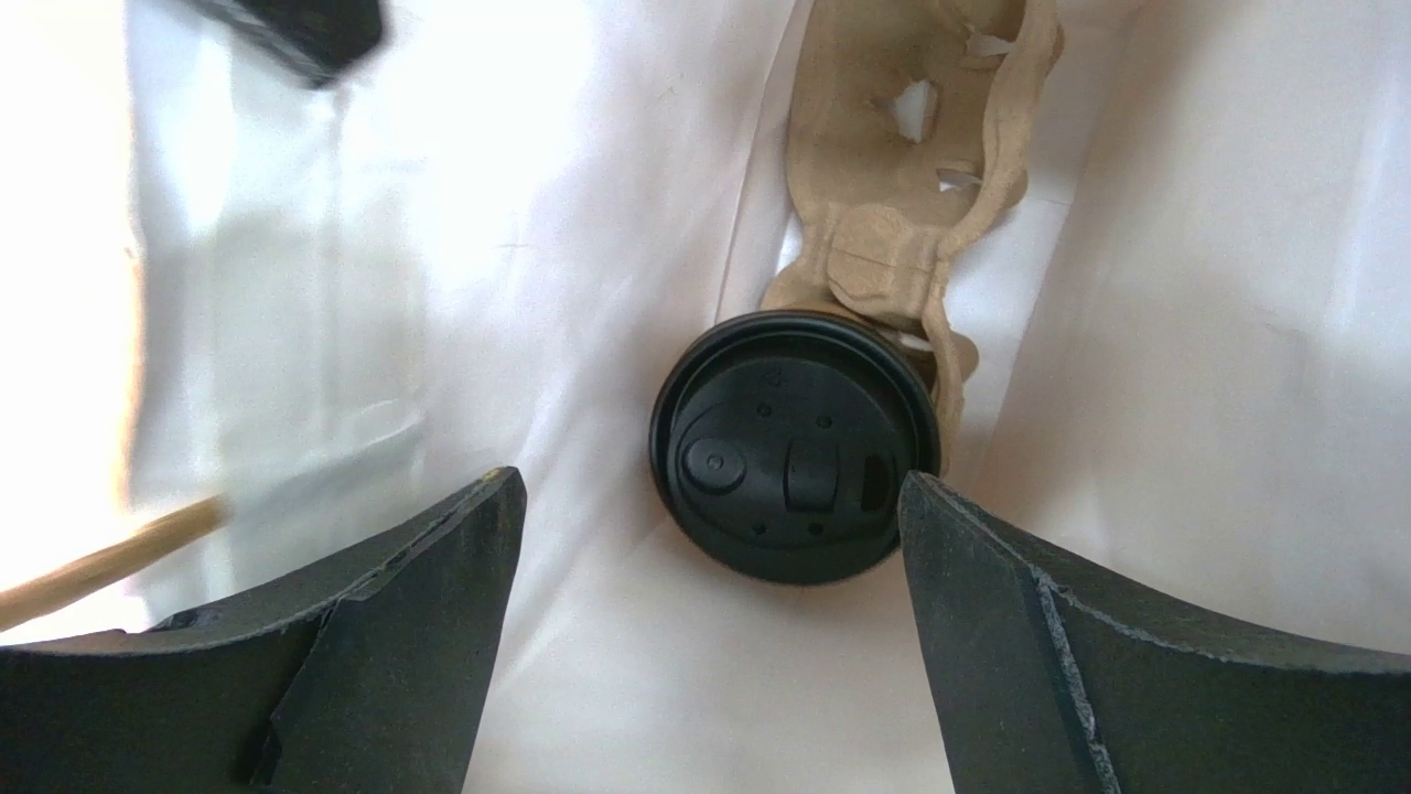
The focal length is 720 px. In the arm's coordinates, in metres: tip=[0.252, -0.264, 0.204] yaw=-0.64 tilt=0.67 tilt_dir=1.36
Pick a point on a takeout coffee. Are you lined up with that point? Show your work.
Takeout coffee: at (795, 447)
Spot straight below the gripper: (783, 414)
Offset right in the picture ≈ 0.005 m
Offset up in the picture ≈ -0.009 m
Picture right, in the arm's axes = (cos(yaw), sin(yaw)) = (cos(-0.64), sin(-0.64)) = (0.802, -0.597)
Picture up, in the arm's axes = (-sin(yaw), cos(yaw)) = (0.597, 0.802)
Move = offset right · picture right + offset up · picture up = 0.005 · (0.802, -0.597) + (-0.009) · (0.597, 0.802) = (-0.001, -0.010) m
New position = tip + move = (0.252, -0.264) + (-0.001, -0.010) = (0.251, -0.274) m
Distance to move = √((-0.001)² + (-0.010)²) = 0.010 m
Lined up (within 0.02 m)? 0.010 < 0.02, so yes
